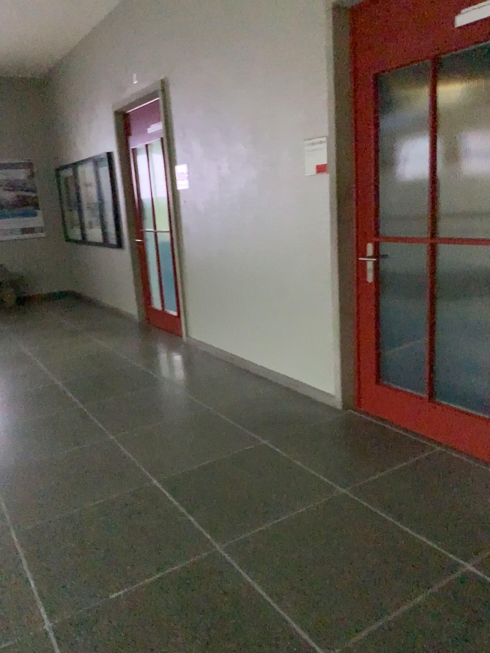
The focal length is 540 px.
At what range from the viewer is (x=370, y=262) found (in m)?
3.17

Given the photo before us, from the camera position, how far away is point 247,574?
6.72ft

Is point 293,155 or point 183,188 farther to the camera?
point 183,188

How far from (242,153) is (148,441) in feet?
7.25

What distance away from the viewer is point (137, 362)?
4.83 meters

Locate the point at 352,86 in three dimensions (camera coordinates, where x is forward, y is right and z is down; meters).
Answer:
(3.05, 0.61, -1.31)

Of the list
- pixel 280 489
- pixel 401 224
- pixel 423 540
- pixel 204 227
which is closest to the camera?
pixel 423 540

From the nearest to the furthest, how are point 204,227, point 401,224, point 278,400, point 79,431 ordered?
1. point 79,431
2. point 278,400
3. point 401,224
4. point 204,227

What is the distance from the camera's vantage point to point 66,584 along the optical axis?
205 centimetres

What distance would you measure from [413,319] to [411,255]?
0.49 meters

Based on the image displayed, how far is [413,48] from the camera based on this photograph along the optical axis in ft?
8.82

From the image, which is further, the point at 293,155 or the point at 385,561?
the point at 293,155

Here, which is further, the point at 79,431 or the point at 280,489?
the point at 79,431

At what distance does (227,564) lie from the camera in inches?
83.3

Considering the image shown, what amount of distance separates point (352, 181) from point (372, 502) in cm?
178

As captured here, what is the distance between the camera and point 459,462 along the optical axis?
108 inches

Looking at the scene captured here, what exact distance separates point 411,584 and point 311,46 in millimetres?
2890

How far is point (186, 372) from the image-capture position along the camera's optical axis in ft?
14.7

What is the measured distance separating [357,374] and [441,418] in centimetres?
59

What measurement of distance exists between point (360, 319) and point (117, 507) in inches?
68.2

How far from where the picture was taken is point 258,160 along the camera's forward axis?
3.89 meters

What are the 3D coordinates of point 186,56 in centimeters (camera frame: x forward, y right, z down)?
(455, -49, -222)

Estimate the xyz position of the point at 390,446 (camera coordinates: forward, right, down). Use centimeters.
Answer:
(295, 80, 70)
